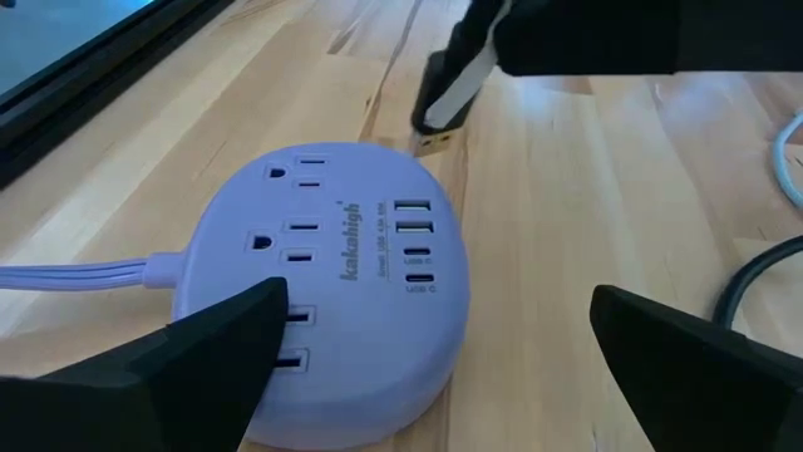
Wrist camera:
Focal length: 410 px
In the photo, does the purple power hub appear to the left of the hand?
Yes.
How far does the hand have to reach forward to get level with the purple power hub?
2.9 centimetres.
